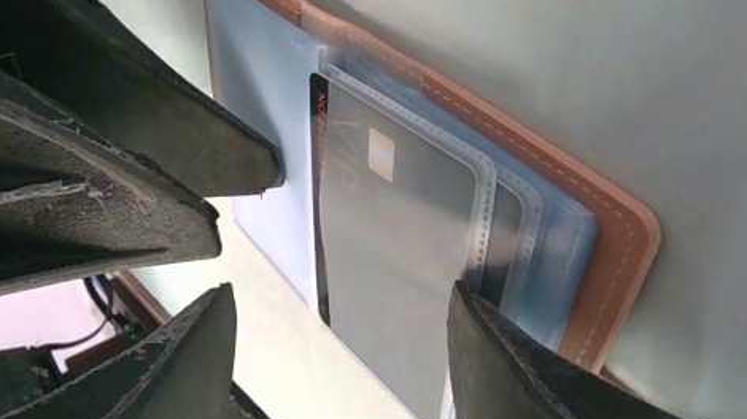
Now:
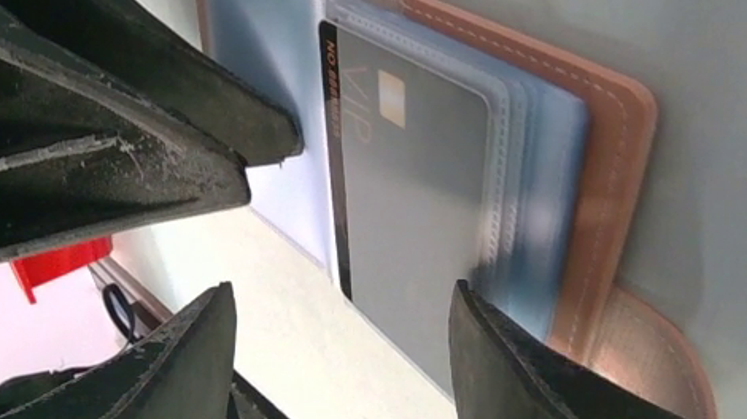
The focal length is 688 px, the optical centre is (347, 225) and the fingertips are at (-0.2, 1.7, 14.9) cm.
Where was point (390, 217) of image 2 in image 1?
[370, 255]
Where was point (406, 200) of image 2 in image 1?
[387, 242]
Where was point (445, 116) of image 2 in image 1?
[433, 183]
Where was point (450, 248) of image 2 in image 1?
[433, 289]
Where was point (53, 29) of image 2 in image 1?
[28, 54]
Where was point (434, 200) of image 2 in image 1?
[417, 245]
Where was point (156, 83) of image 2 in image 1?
[136, 109]
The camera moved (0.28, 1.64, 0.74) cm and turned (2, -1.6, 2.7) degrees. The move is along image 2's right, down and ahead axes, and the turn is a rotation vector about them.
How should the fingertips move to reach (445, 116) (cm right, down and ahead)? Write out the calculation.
In image 1: (433, 183)
Lens distortion: small
Without the rotation = (433, 183) rotated by (-2, 1.6, -2.7) degrees = (451, 202)
Parallax in y = 202 - 116 = 86 px
Pixels from centre = 202 - 225 = -23 px
Depth = (focal length × move down - pixels from centre × move ahead) / parallax = (688 × 1.64 - (-23) × 0.74) / 86 = (1128.32 - (-17.02)) / 86 = 1145.34 / 86 = 13.3 cm
Right of the camera = (x - centre x) × depth / focal length = (445 - 347) × 13.3 / 688 = 1.9 cm
Down from the camera = (y - centre y) × depth / focal length = (116 - 225) × 13.3 / 688 = -2.1 cm
Offset = (right, down, depth) - fingertips = (1.9, -2.1, 13.3) - (-0.2, 1.7, 14.9) = (2.1, -3.8, -1.6) cm
Between the fingers? no
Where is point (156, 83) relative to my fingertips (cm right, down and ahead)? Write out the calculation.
In image 1: (136, 109)
Lens distortion: small
Without the rotation = (136, 109) rotated by (-2, 1.6, -2.7) degrees = (153, 144)
Parallax in y = 144 - 83 = 61 px
Pixels from centre = 144 - 225 = -81 px
Depth = (focal length × move down - pixels from centre × move ahead) / parallax = (688 × 1.64 - (-81) × 0.74) / 61 = (1128.32 - (-59.94)) / 61 = 1188.26 / 61 = 19.5 cm
Right of the camera = (x - centre x) × depth / focal length = (156 - 347) × 19.5 / 688 = -5.4 cm
Down from the camera = (y - centre y) × depth / focal length = (83 - 225) × 19.5 / 688 = -4.0 cm
Offset = (right, down, depth) - fingertips = (-5.4, -4.0, 19.5) - (-0.2, 1.7, 14.9) = (-5.2, -5.7, 4.6) cm
Between the fingers? no
